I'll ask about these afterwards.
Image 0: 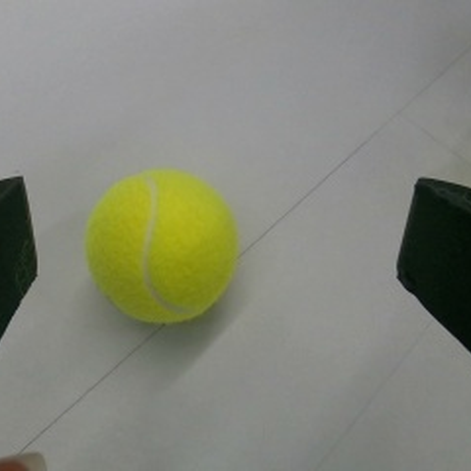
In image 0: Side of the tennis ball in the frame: left.
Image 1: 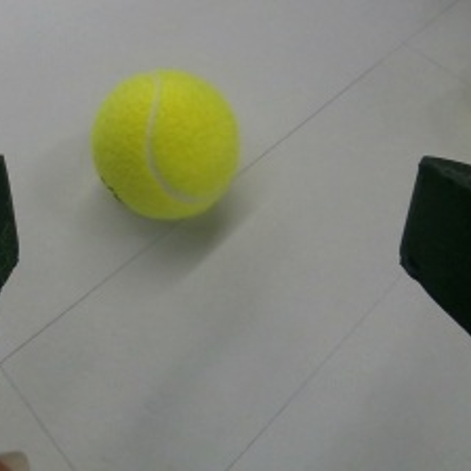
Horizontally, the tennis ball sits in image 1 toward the left.
